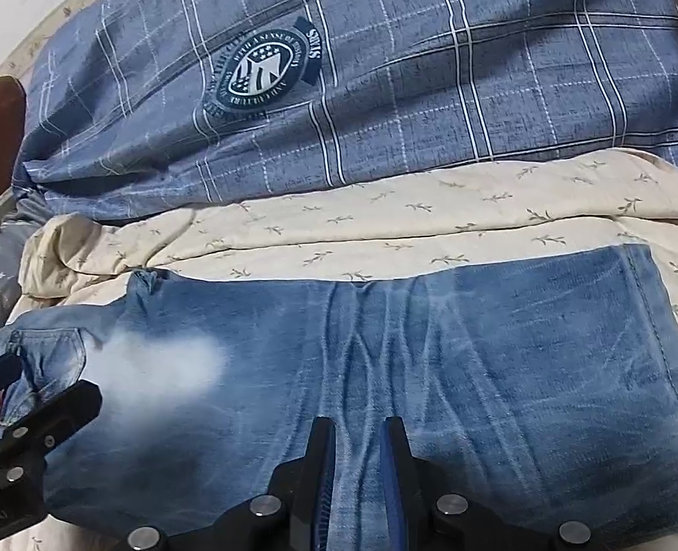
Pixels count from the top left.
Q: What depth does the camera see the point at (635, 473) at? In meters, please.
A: 0.109
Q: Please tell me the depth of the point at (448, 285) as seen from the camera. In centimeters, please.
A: 22.1
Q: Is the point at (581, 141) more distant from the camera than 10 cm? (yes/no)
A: Yes.
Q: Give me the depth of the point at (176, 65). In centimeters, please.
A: 47.1
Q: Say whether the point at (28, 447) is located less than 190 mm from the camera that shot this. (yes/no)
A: Yes.
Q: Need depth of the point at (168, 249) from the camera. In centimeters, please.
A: 46.0
